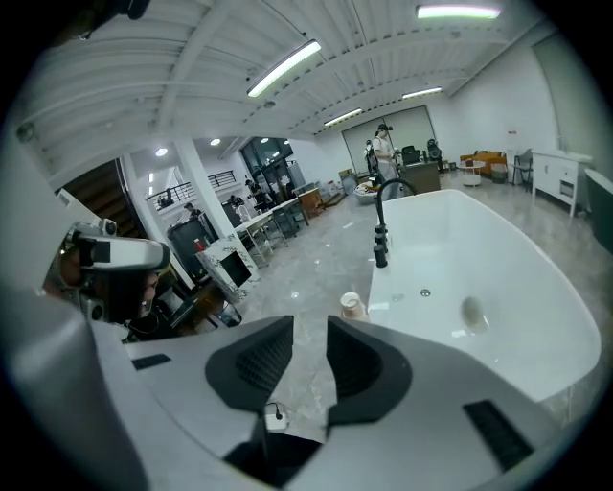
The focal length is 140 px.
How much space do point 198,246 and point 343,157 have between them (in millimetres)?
6162

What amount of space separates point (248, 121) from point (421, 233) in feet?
12.868

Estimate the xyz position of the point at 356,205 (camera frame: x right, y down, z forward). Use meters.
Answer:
(1.262, -1.086, 3.724)

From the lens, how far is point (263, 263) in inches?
105.64

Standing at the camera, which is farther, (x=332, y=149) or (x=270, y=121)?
(x=332, y=149)

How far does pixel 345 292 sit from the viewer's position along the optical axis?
127.0cm

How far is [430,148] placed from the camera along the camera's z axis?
2696 millimetres

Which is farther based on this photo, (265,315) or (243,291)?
(243,291)

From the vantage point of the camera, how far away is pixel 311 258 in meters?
2.121

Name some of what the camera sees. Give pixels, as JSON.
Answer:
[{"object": "bottle", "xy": [352, 307]}]

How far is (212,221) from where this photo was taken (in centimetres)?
204.7

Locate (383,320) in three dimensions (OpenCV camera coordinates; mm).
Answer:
(210, 214, 360)

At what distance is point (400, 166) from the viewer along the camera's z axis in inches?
84.23

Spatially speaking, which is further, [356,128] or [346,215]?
[356,128]

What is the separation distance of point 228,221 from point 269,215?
31.99 inches

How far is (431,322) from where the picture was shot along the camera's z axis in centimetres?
61.2

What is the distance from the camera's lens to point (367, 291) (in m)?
1.175

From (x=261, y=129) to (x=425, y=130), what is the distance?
5484mm
